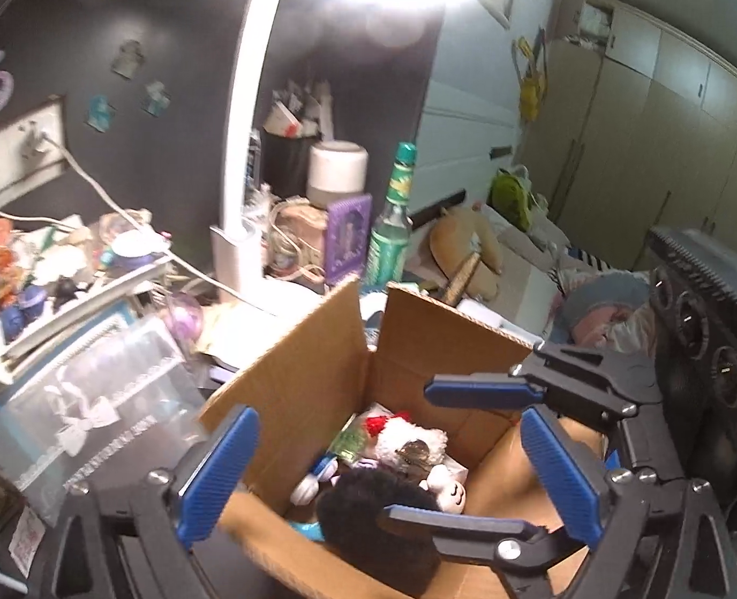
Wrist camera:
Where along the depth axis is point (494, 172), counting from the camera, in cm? approx. 133.8 centimeters
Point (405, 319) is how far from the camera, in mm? approx. 237 millimeters
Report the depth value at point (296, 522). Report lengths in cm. approx. 21.8 centimeters
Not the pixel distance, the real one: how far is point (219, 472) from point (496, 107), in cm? approx. 147.3 centimeters
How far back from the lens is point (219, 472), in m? approx. 0.082 meters
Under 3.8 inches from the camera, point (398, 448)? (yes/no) no
